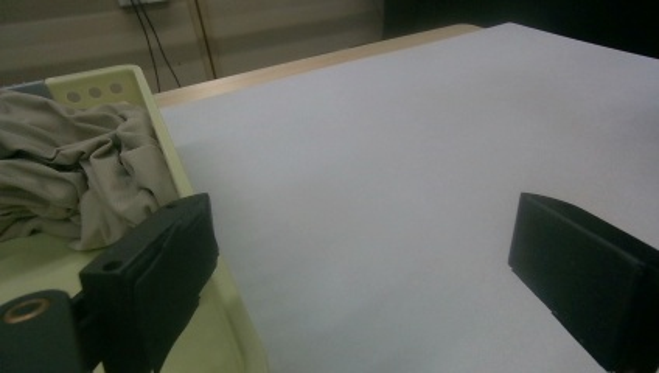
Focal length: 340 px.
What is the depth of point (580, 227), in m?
0.07
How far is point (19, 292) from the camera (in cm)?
20.4
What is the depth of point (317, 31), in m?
1.64
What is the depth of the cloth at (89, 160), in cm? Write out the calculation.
Actual span ≈ 9.3 cm
Edges: (89, 109), (89, 249)
Apparent span = 249 − 109 = 140 px
Depth = focal length × actual span ÷ apparent span = 340 × 9.3 ÷ 140 = 22.6 cm
